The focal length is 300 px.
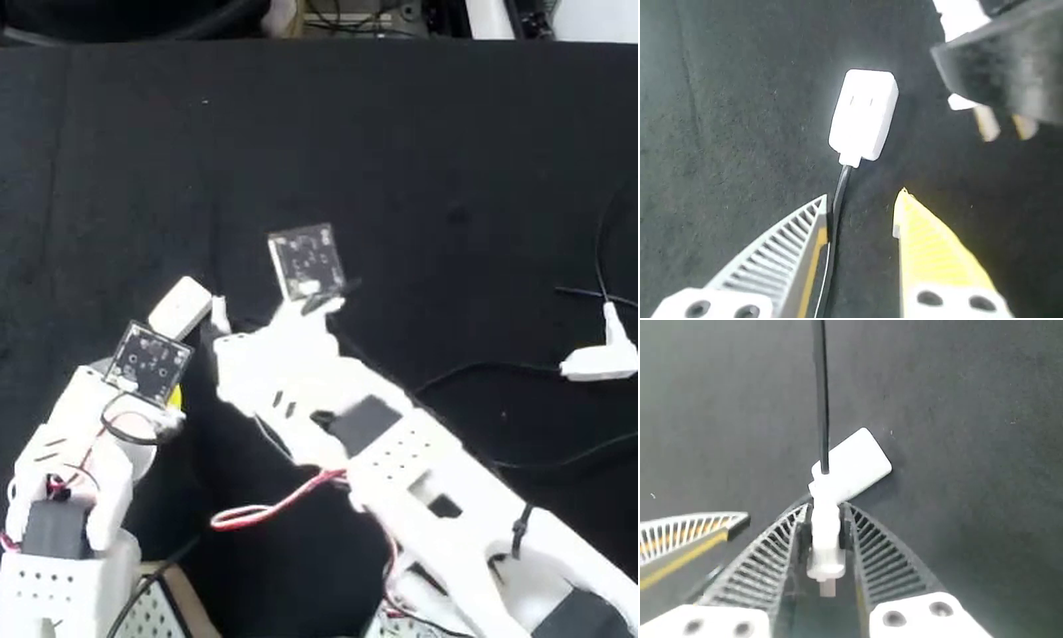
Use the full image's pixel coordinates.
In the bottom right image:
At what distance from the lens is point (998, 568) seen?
16.5 cm

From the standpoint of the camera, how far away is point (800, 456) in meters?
0.25

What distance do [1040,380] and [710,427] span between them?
293 mm

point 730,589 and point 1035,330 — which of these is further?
point 1035,330

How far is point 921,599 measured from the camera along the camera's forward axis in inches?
3.12

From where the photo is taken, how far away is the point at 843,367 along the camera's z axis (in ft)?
0.88

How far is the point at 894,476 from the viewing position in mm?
209

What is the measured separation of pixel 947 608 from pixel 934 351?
209mm

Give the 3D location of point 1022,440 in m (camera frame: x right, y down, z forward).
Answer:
(0.107, -0.021, 0.185)

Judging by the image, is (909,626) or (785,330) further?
(785,330)

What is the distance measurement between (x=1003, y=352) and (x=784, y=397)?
18.5 cm

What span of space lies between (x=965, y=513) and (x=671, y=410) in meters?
0.34

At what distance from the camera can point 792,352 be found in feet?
1.00

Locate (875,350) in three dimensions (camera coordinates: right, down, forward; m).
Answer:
(0.024, -0.107, 0.260)

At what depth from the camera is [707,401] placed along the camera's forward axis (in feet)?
1.09

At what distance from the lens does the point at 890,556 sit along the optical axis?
0.10 meters
